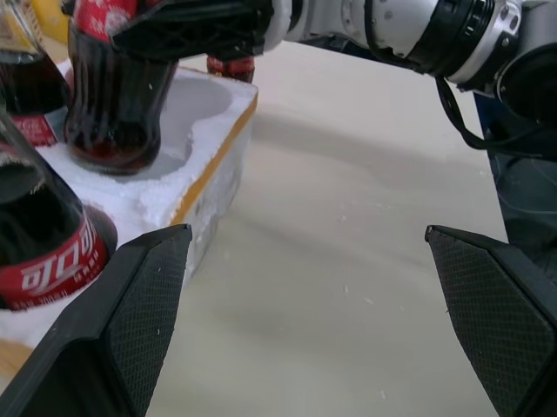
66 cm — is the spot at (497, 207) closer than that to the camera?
Yes

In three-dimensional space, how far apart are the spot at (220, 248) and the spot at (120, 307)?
24 cm

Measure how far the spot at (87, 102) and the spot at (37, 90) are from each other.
4 cm

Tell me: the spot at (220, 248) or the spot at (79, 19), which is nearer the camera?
The spot at (79, 19)

